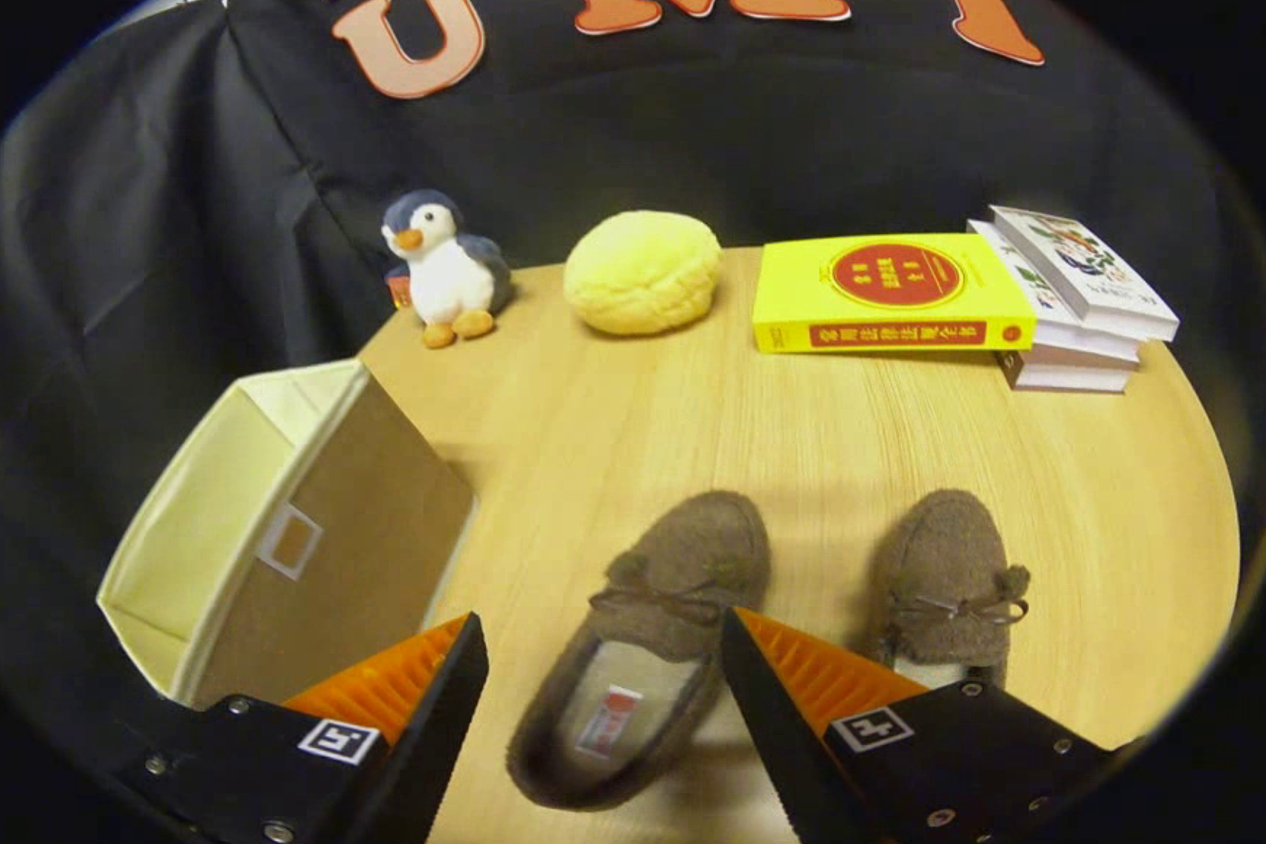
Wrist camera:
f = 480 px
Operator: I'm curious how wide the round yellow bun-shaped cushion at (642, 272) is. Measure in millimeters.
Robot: Roughly 157 millimeters.
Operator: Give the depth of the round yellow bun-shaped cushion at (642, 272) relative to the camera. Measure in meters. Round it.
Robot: Roughly 0.43 meters from the viewpoint.
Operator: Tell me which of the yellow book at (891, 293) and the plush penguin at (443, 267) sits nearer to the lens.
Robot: The yellow book, I think.
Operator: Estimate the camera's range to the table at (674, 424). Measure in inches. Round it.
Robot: Estimated at 16 inches.
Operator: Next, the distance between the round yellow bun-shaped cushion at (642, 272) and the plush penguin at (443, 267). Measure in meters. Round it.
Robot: I'd say 0.27 meters.
